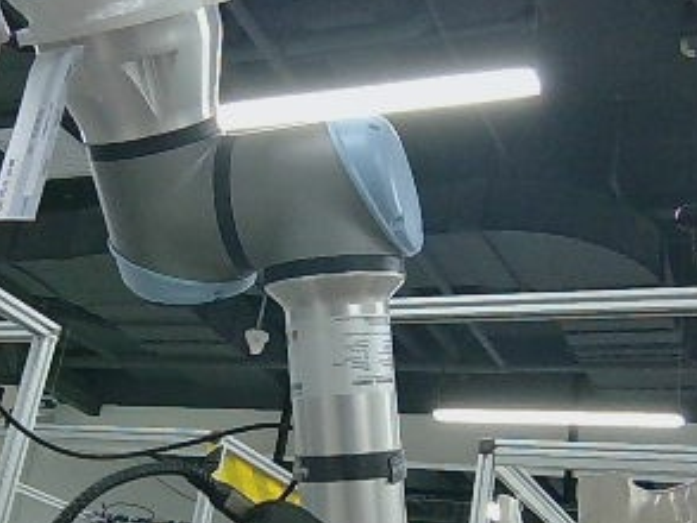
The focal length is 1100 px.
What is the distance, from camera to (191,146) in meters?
0.87

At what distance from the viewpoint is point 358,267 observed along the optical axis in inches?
33.81

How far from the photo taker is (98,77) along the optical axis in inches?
32.58

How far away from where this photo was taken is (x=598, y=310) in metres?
1.53

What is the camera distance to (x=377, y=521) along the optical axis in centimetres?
78.8

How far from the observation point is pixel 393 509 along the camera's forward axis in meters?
0.80

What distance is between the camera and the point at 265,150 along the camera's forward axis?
0.87m

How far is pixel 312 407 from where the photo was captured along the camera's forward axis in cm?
83.1

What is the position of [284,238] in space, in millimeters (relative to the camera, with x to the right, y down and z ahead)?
(-50, -17, 864)

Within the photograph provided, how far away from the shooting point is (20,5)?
79.6 centimetres
